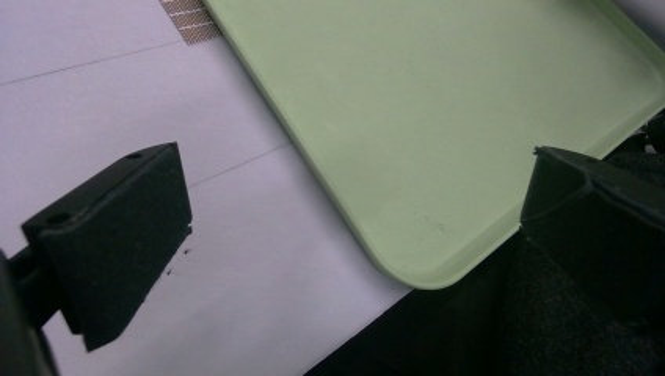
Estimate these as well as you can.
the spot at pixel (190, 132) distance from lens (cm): 18.6
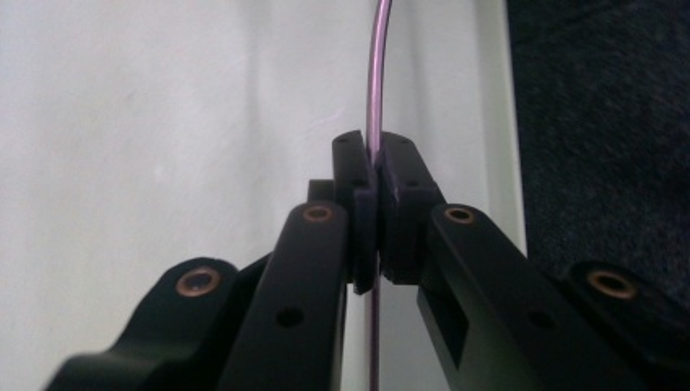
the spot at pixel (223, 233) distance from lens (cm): 15.8
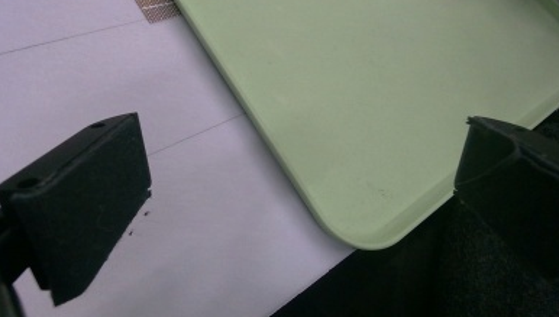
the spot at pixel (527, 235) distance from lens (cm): 6.6
